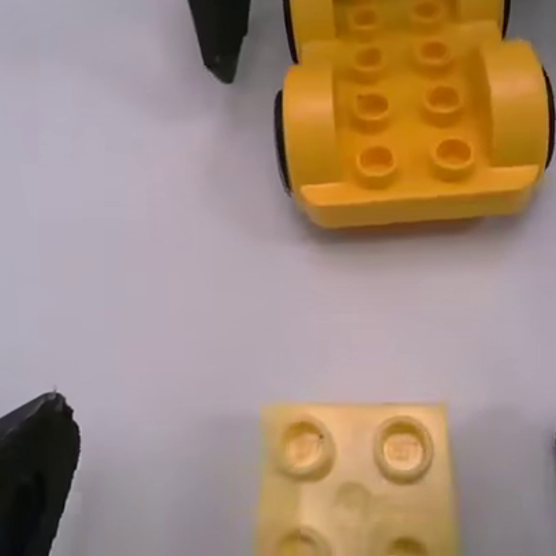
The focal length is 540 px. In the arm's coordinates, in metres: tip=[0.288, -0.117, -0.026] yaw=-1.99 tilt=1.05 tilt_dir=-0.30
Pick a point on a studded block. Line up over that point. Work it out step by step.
Studded block: at (355, 482)
Spot straight below the gripper: (315, 428)
Offset right in the picture ≈ 0.008 m
Offset up in the picture ≈ -0.010 m
Picture right, in the arm's axes = (cos(yaw), sin(yaw)) = (cos(-1.99), sin(-1.99)) = (-0.407, -0.913)
Picture up, in the arm's axes = (-sin(yaw), cos(yaw)) = (0.913, -0.407)
Move = offset right * picture right + offset up * picture up = 0.008 * (-0.407, -0.913) + (-0.010) * (0.913, -0.407) = (-0.012, -0.003) m
Target = tip + move = (0.288, -0.117) + (-0.012, -0.003) = (0.276, -0.120) m
Length of the move = sqrt((-0.012)^2 + (-0.003)^2) = 0.012 m
Lined up before the move (within 0.02 m)? 0.012 < 0.02, so yes
